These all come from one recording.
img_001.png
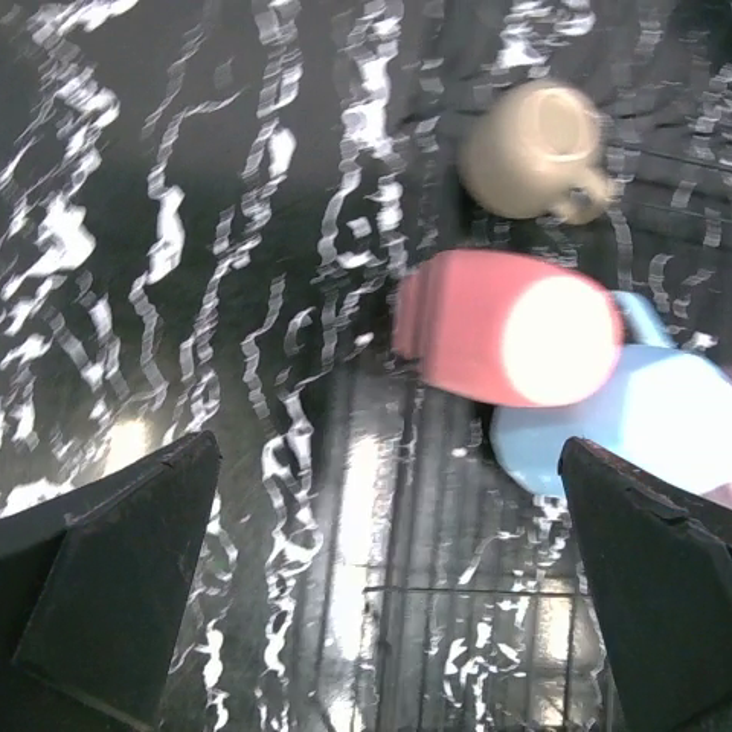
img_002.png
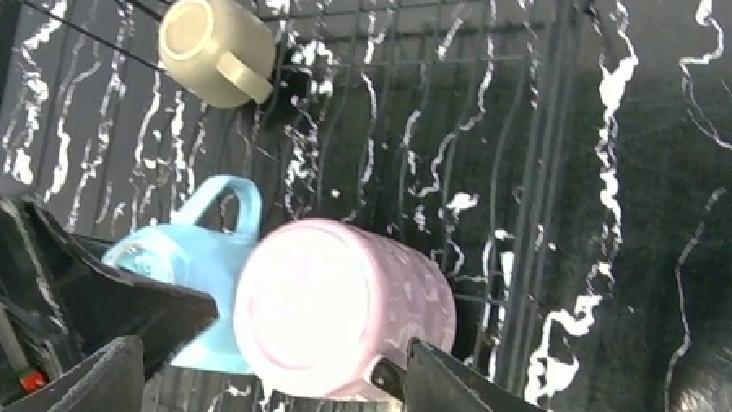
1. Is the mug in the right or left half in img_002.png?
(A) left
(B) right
(A) left
